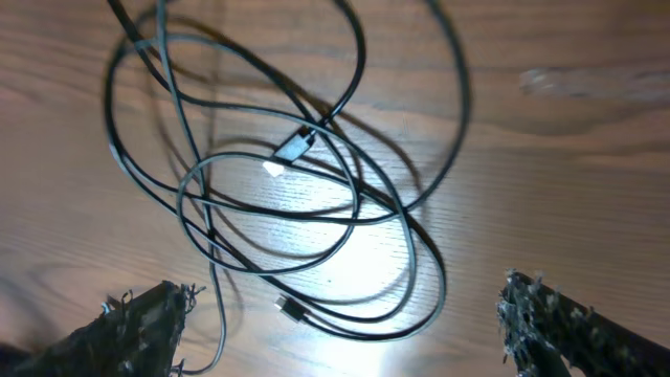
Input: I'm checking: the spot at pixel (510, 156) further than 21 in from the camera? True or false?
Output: false
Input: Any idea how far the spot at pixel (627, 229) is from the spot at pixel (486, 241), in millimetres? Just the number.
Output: 83
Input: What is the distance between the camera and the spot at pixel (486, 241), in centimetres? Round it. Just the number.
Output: 24
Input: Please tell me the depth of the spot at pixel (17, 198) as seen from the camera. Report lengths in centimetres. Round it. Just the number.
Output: 36
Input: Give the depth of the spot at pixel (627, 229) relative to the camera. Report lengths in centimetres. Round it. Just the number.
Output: 21
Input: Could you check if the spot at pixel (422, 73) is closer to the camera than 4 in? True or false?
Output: false
